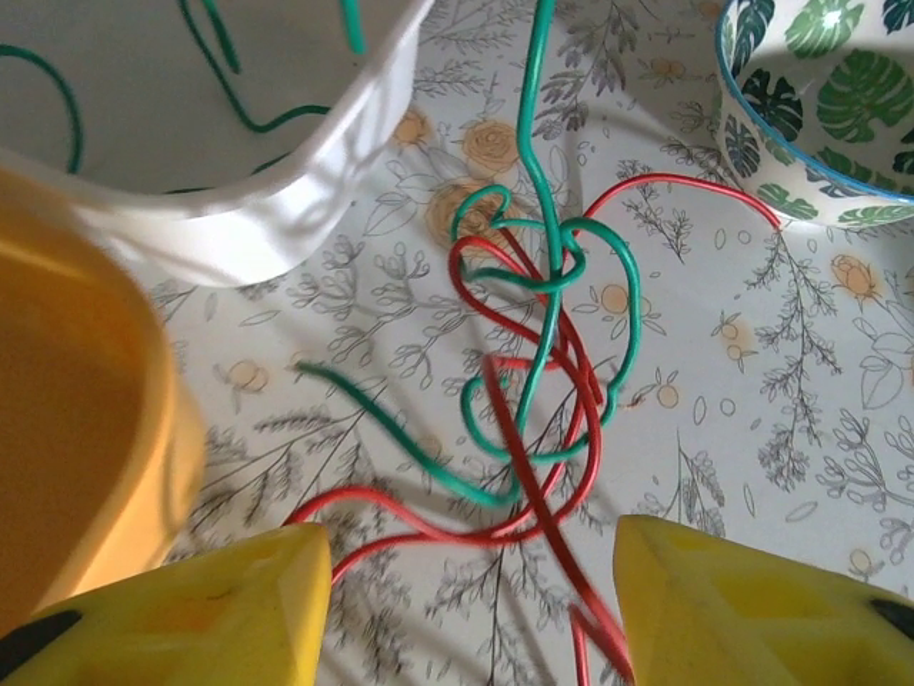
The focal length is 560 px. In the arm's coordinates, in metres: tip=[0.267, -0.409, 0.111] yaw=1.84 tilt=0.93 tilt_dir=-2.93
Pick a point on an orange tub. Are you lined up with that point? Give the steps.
Orange tub: at (103, 460)
Going straight down, the gripper lands at: (451, 583)
Offset right in the image ≈ -0.110 m
Offset up in the image ≈ 0.035 m
Image right, in the arm's axes = (cos(yaw), sin(yaw)) = (cos(1.84), sin(1.84)) = (-0.266, 0.964)
Image up, in the arm's axes = (-sin(yaw), cos(yaw)) = (-0.964, -0.266)
Move = offset right * image right + offset up * image up = -0.110 * (-0.266, 0.964) + 0.035 * (-0.964, -0.266) = (-0.004, -0.115) m
Target = tip + move = (0.267, -0.409) + (-0.004, -0.115) = (0.263, -0.524) m
Distance to move = sqrt((-0.004)^2 + (-0.115)^2) = 0.115 m
Lined up (within 0.02 m)? 0.115 >= 0.02, so no
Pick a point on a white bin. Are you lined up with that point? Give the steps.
White bin: at (163, 129)
Going straight down, the gripper lands at: (451, 583)
Offset right in the image ≈ -0.119 m
Offset up in the image ≈ 0.173 m
Image right, in the arm's axes = (cos(yaw), sin(yaw)) = (cos(1.84), sin(1.84)) = (-0.266, 0.964)
Image up, in the arm's axes = (-sin(yaw), cos(yaw)) = (-0.964, -0.266)
Move = offset right * image right + offset up * image up = -0.119 * (-0.266, 0.964) + 0.173 * (-0.964, -0.266) = (-0.135, -0.161) m
Target = tip + move = (0.267, -0.409) + (-0.135, -0.161) = (0.132, -0.570) m
Distance to move = sqrt((-0.135)^2 + (-0.161)^2) = 0.210 m
Lined up (within 0.02 m)? 0.210 >= 0.02, so no
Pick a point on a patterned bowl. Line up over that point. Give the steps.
Patterned bowl: at (814, 107)
Going straight down, the gripper lands at: (451, 583)
Offset right in the image ≈ 0.167 m
Offset up in the image ≈ 0.198 m
Image right, in the arm's axes = (cos(yaw), sin(yaw)) = (cos(1.84), sin(1.84)) = (-0.266, 0.964)
Image up, in the arm's axes = (-sin(yaw), cos(yaw)) = (-0.964, -0.266)
Move = offset right * image right + offset up * image up = 0.167 * (-0.266, 0.964) + 0.198 * (-0.964, -0.266) = (-0.235, 0.108) m
Target = tip + move = (0.267, -0.409) + (-0.235, 0.108) = (0.032, -0.301) m
Distance to move = sqrt((-0.235)^2 + 0.108^2) = 0.259 m
Lined up already (within 0.02 m)? 0.259 >= 0.02, so no
